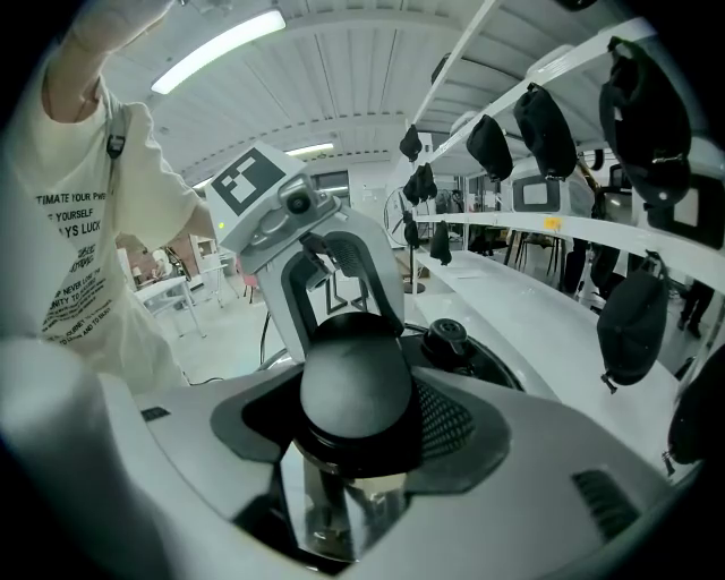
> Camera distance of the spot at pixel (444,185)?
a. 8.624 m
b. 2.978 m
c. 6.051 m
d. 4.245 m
d. 4.245 m
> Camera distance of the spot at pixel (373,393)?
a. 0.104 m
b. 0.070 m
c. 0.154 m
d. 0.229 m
b. 0.070 m
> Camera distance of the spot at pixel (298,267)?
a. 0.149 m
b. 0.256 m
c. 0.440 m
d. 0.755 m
a. 0.149 m
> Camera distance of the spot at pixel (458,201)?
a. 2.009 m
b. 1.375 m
a. 2.009 m
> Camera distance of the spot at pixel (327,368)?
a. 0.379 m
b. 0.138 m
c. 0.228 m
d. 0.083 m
d. 0.083 m
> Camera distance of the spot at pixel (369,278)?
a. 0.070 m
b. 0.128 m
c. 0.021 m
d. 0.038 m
b. 0.128 m
